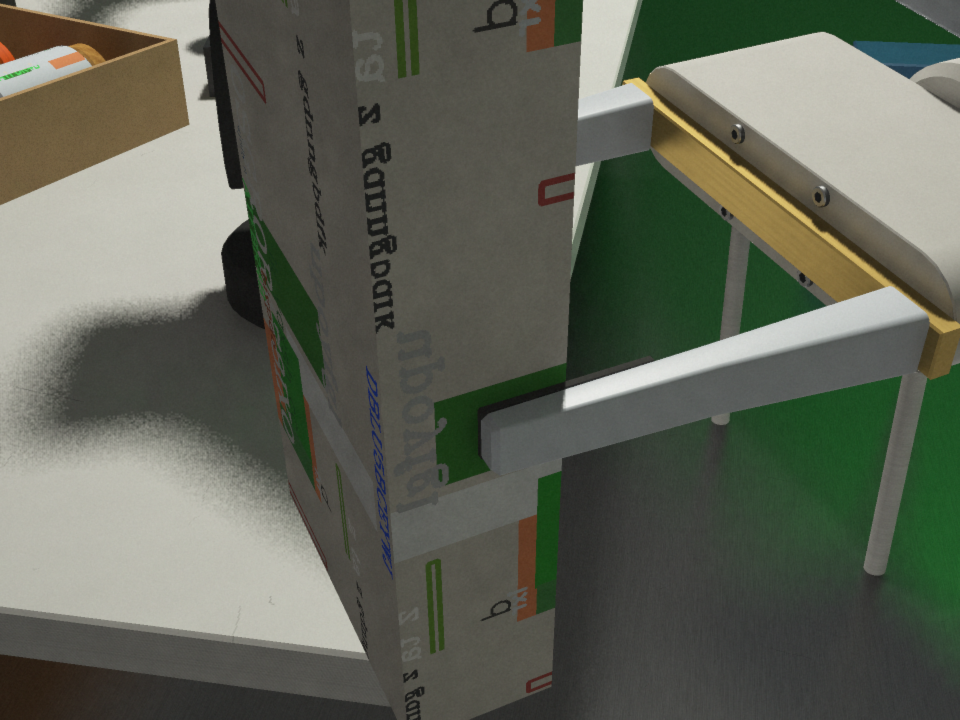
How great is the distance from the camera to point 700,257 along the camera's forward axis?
236.3cm

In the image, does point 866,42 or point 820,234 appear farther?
point 866,42

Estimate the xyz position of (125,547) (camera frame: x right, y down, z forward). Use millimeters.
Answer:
(-166, 88, 555)

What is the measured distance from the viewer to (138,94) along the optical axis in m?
0.979

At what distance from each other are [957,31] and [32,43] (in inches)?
36.01

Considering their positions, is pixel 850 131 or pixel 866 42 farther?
pixel 866 42

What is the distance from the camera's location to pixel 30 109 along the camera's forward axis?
894 millimetres

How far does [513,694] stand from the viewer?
11.33 inches

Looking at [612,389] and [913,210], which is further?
[913,210]

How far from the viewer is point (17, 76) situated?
37.23 inches

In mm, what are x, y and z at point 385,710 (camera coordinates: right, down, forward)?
(-109, 406, 1378)

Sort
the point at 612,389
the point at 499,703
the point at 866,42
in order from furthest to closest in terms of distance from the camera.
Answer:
the point at 866,42
the point at 499,703
the point at 612,389

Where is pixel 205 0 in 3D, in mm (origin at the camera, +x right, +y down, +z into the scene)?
(-321, -421, 1392)

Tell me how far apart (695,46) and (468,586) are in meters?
3.512

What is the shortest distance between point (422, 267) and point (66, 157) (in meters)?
0.811

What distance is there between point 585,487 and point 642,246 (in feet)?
2.668

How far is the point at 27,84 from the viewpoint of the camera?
947 millimetres

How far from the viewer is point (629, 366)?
0.235 m

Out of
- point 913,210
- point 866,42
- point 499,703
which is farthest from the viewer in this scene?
point 866,42

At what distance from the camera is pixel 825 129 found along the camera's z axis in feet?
0.963

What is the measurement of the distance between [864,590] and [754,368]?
1.407 meters

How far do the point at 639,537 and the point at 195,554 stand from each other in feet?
3.774

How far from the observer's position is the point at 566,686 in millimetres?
1405
